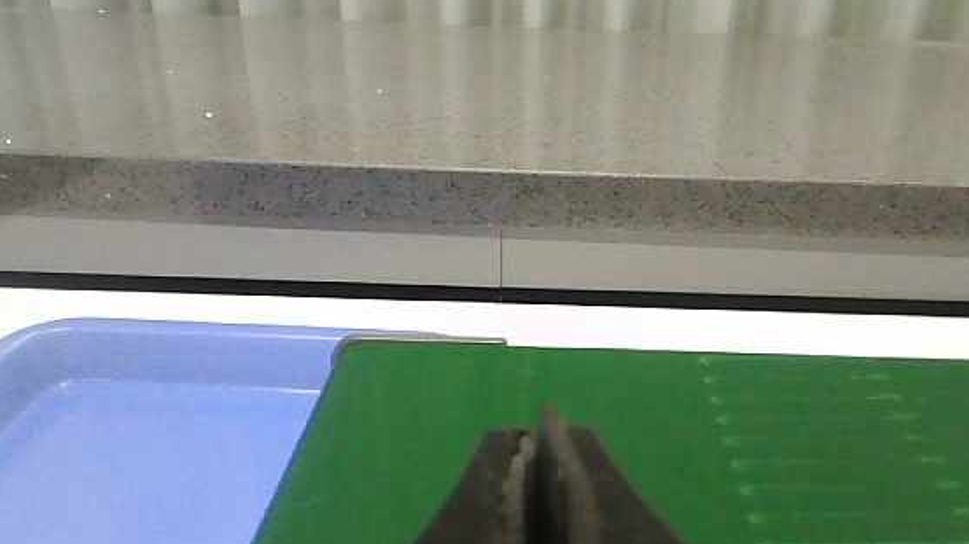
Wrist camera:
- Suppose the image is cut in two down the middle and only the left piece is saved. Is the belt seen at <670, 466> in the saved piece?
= no
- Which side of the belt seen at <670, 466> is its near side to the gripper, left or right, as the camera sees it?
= left
